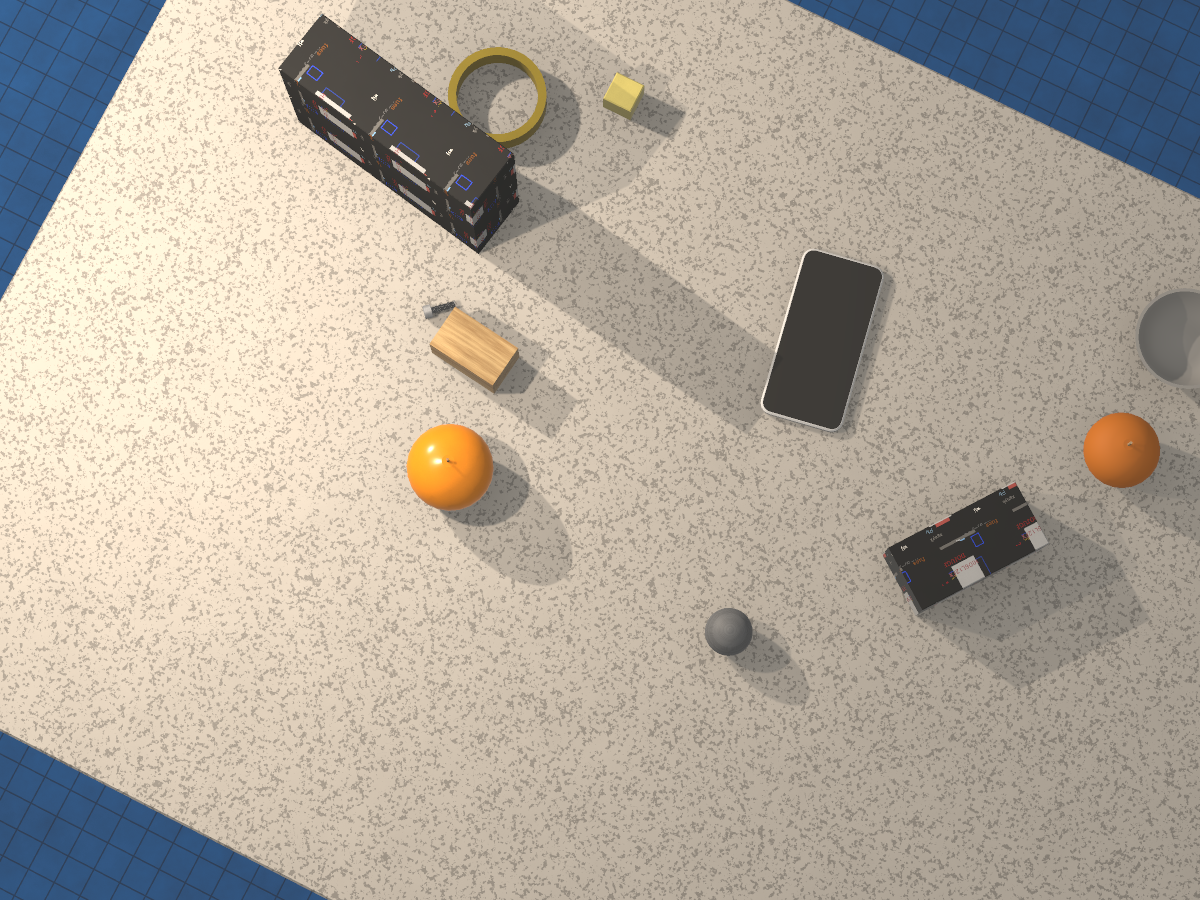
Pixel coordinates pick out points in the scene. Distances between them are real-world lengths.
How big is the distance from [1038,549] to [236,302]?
0.765m

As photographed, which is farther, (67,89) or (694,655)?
(67,89)

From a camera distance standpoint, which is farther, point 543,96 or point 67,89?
point 67,89

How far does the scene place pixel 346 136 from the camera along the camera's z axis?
2.334 m

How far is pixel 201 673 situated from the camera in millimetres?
2346

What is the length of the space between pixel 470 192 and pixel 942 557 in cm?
52.8

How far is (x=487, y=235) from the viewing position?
2388 mm

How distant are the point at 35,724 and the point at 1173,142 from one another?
1719 mm

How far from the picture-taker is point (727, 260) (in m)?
2.409

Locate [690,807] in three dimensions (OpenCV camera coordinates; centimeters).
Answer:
(8.1, 32.0, 232.8)

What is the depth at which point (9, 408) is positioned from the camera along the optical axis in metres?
2.384

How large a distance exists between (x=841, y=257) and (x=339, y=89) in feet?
1.605

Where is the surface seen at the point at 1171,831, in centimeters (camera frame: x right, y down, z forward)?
(51.0, 34.1, 232.6)

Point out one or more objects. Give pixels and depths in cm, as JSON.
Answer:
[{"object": "bolt", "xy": [436, 309], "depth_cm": 239.2}]

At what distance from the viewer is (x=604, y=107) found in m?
2.431

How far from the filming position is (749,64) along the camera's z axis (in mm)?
2440

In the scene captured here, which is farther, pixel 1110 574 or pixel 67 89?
pixel 67 89

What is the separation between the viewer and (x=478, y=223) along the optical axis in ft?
7.599
